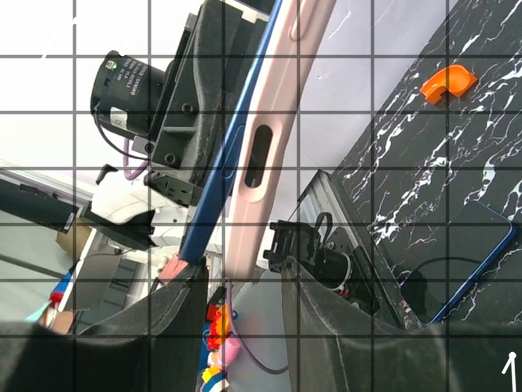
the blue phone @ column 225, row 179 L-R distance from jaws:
0.5 cm to the left
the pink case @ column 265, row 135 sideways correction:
0.6 cm to the right
